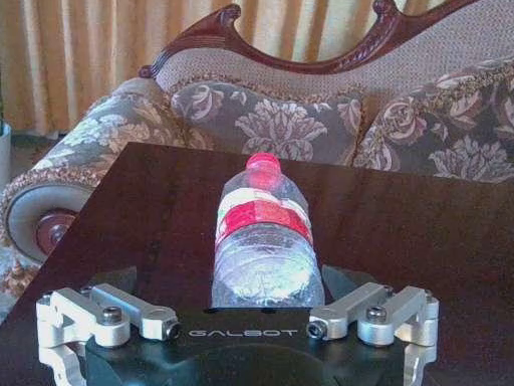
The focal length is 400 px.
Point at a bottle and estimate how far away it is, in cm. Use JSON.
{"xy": [265, 267], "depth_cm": 21.1}
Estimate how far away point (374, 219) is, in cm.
37.2
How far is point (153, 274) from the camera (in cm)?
28.6
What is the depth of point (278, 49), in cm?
204.0
